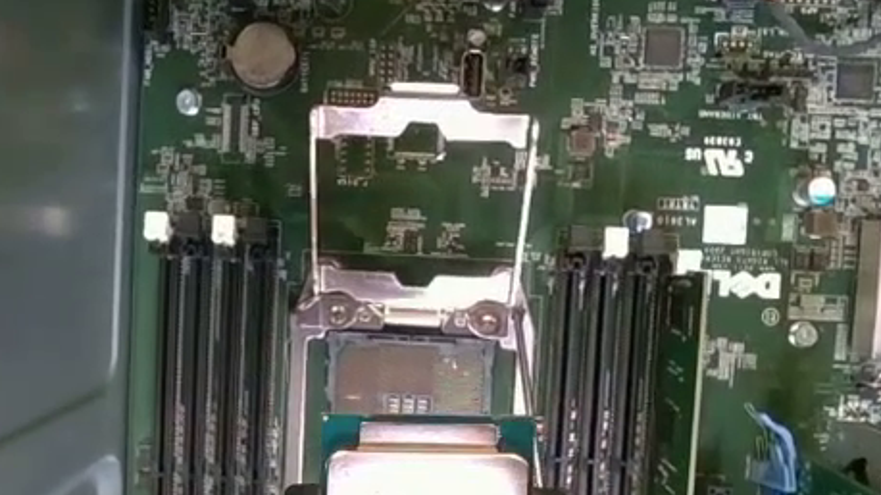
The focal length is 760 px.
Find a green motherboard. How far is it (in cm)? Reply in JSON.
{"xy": [678, 124], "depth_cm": 23.1}
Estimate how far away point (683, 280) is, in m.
0.214
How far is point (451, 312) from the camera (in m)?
0.232
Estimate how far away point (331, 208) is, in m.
0.238
